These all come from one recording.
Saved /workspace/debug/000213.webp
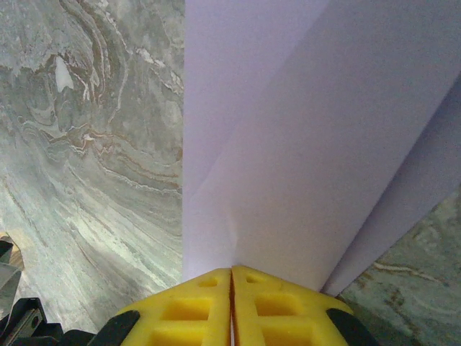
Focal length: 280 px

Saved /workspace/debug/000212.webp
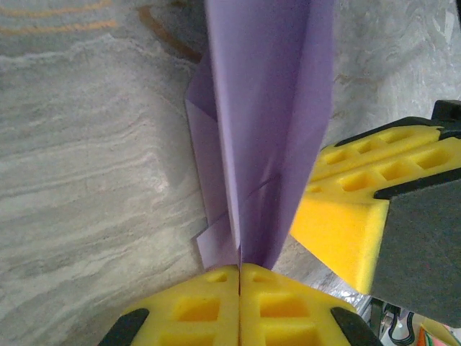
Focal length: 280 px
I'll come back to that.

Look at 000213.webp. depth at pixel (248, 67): 7.4 cm
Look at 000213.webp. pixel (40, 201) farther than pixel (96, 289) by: 4.0 cm
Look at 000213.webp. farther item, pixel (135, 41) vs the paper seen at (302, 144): pixel (135, 41)
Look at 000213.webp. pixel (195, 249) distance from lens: 10.6 cm
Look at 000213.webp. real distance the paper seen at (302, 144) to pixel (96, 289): 18.0 cm
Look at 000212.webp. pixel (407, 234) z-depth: 8.2 cm
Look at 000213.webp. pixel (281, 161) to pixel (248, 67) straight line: 2.6 cm
